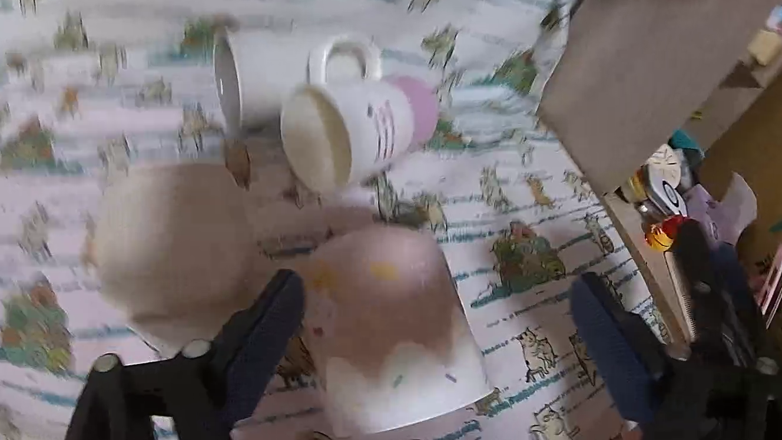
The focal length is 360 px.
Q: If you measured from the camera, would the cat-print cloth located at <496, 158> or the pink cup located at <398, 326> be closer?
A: The pink cup
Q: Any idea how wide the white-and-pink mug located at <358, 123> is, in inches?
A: Around 2.6 inches
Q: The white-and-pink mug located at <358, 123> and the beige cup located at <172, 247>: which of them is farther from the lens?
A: The white-and-pink mug
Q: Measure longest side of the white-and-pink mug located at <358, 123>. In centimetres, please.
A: Around 12.0 centimetres
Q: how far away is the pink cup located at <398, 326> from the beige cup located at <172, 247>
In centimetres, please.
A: Around 9.3 centimetres
